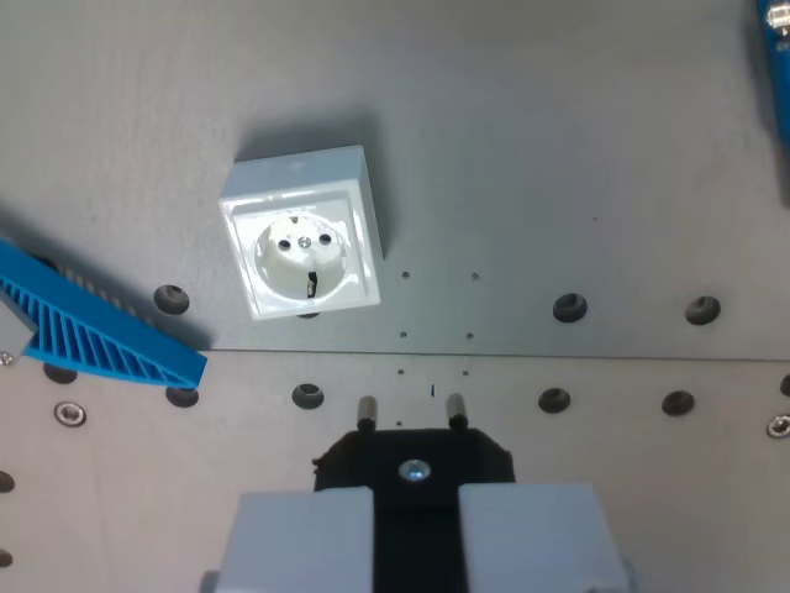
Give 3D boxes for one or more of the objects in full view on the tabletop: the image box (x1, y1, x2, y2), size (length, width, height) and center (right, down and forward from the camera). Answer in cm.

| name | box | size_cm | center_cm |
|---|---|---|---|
| white power socket | [220, 146, 381, 320] | [6.3, 6.2, 5.2] | [-3.9, -3.2, 34.9] |

